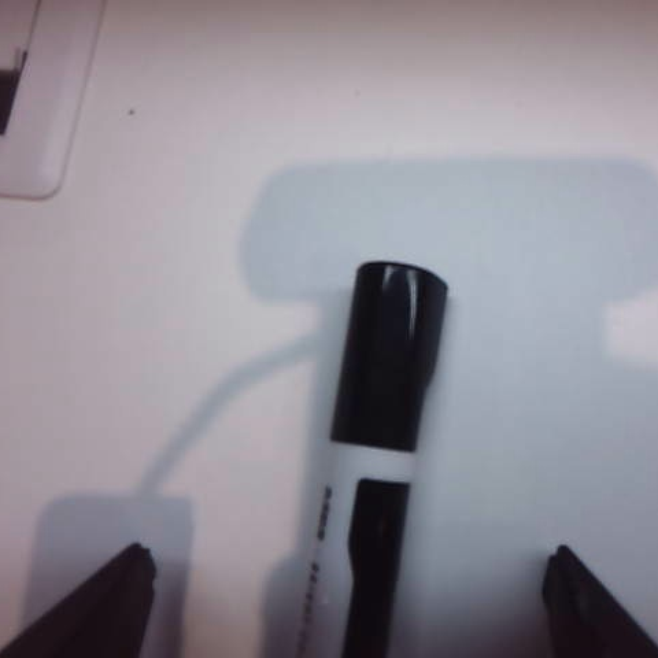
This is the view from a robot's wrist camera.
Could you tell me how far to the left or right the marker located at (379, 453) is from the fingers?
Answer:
3 mm to the right.
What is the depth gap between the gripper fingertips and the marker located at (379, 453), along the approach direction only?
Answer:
13 mm.
